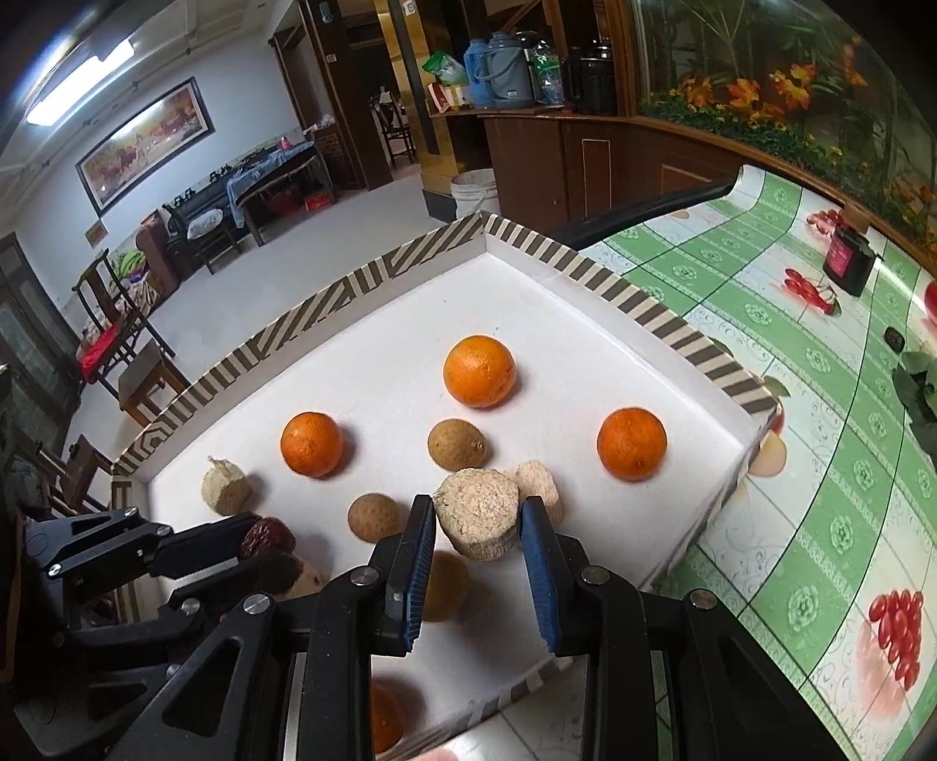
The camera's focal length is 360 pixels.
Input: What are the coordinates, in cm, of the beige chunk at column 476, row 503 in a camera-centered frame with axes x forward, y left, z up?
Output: 11.6, -0.1, -2.8
